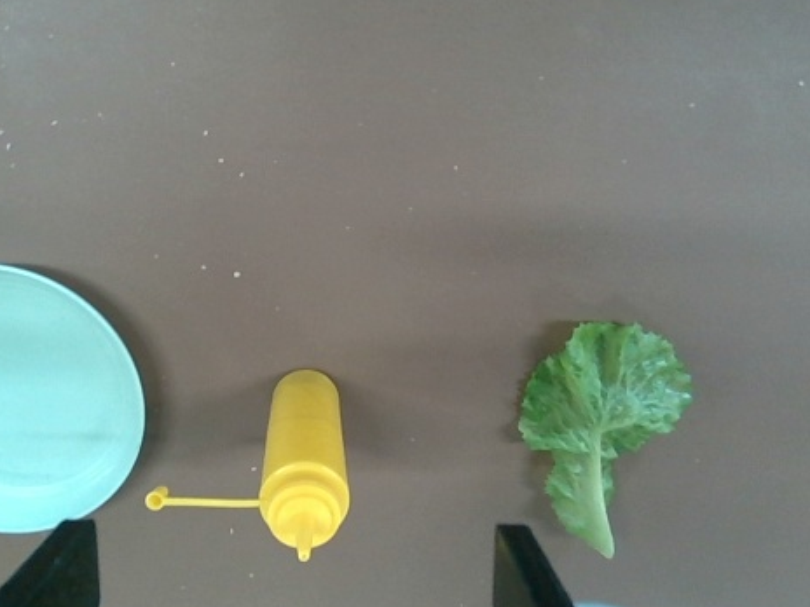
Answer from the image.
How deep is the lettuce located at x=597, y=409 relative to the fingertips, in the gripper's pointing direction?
That'd be 11.8 in.

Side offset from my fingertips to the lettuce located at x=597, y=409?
7.4 in right, roughly.

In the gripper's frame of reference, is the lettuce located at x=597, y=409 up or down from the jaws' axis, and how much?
The gripper should go 2.2 in down.

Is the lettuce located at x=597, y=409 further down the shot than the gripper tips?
No.

